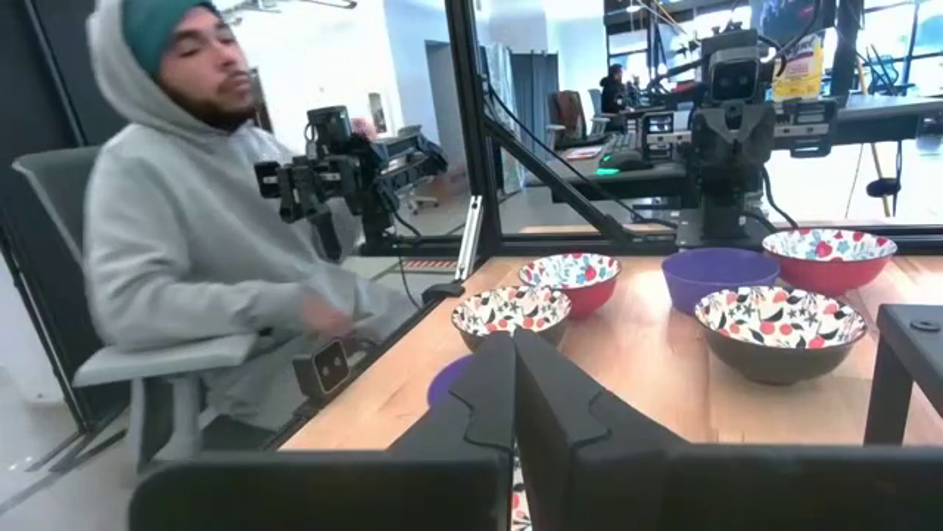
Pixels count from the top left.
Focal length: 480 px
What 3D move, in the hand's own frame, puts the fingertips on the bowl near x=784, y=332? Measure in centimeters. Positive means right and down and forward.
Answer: [26.7, 14.3, 27.5]
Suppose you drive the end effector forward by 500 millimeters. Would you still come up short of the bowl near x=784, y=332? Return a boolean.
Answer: False
